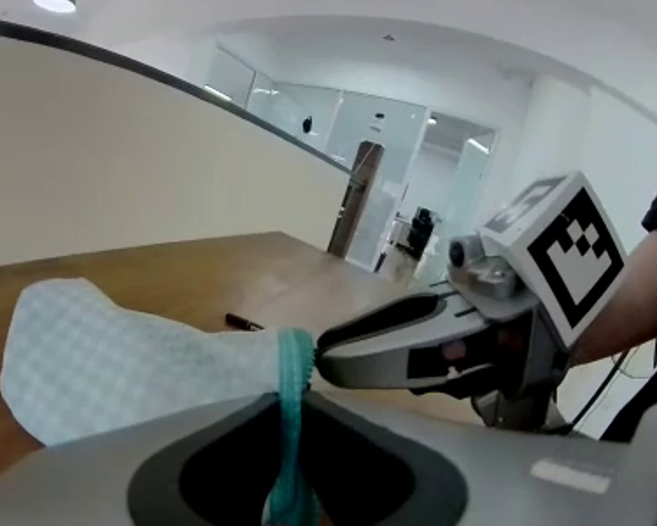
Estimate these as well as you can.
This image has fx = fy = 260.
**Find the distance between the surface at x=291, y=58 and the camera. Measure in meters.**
3.67

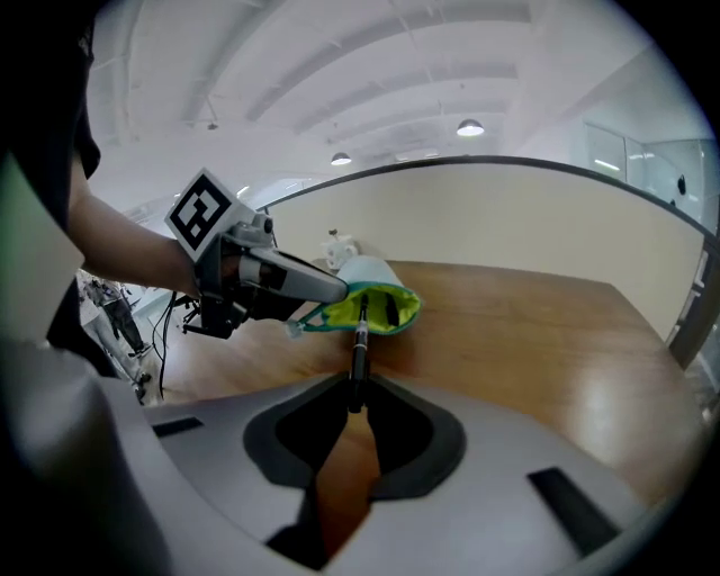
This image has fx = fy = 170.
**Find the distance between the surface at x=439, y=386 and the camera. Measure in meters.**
0.16

